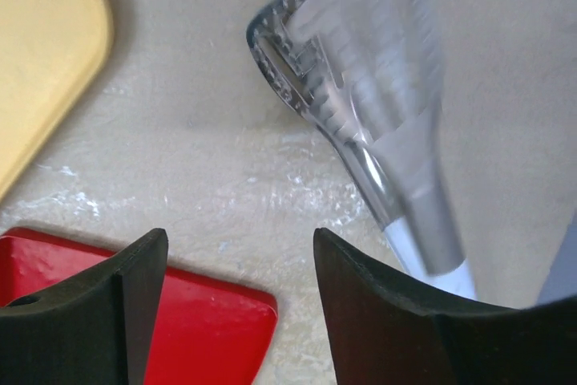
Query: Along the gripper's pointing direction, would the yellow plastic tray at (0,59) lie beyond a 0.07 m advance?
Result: Yes
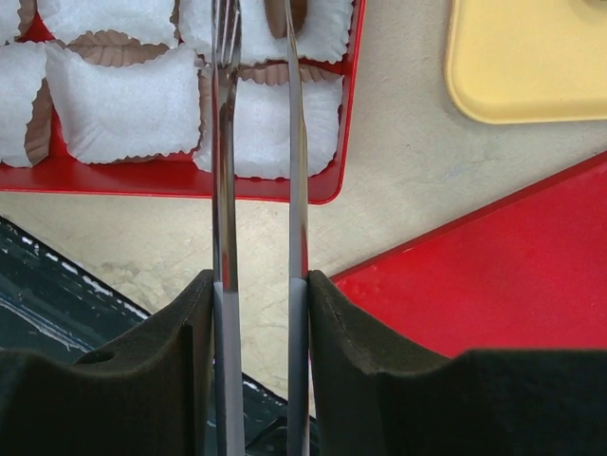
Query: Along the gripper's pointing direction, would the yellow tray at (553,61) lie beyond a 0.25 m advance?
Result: No
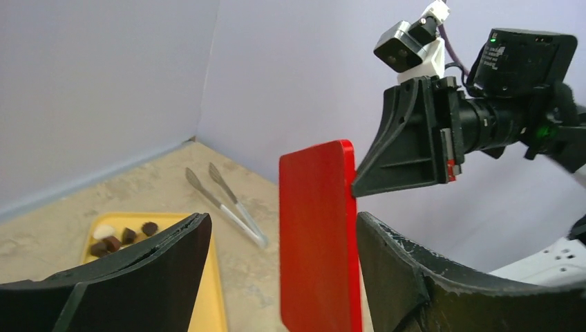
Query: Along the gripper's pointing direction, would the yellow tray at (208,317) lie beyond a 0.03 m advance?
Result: Yes
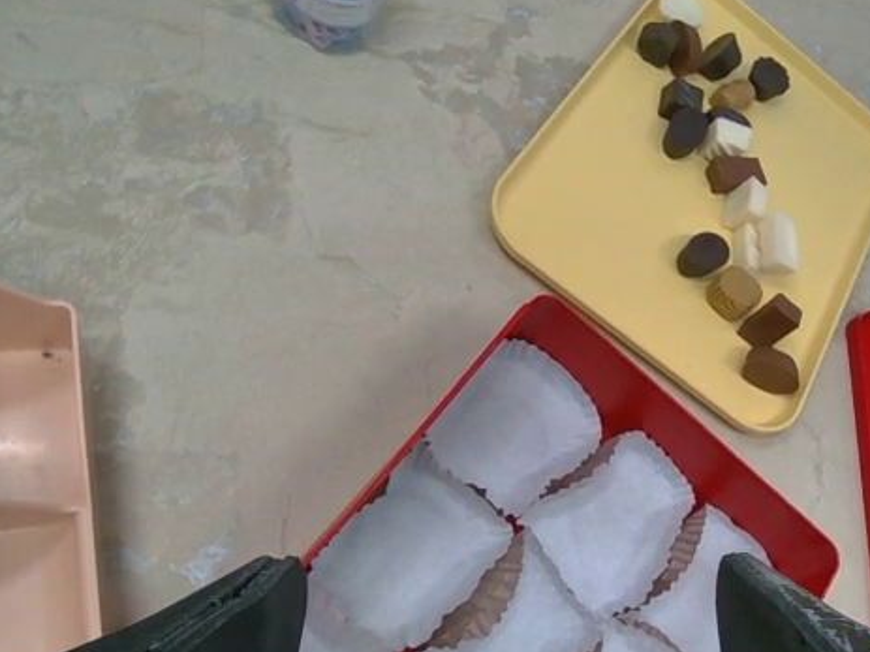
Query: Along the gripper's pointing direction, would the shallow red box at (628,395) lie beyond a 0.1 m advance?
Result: Yes
